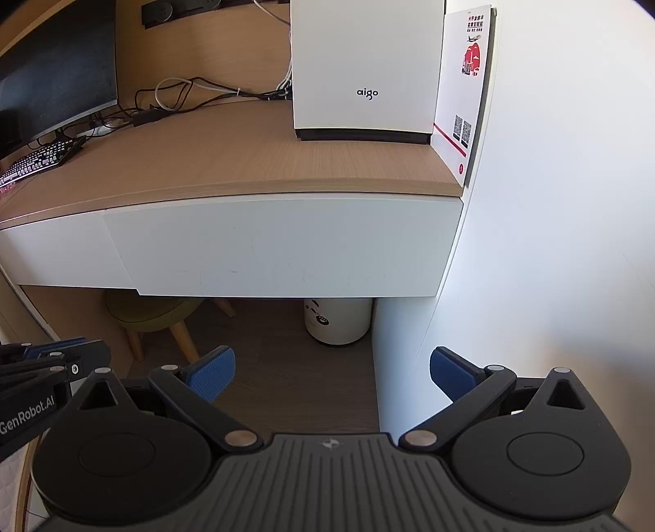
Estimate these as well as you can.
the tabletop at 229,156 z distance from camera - 44.6cm.
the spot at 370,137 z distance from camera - 45.9cm.
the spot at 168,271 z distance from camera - 45.0cm.
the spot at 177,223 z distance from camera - 38.9cm.
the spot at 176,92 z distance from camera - 71.8cm.
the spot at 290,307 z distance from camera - 136.3cm.
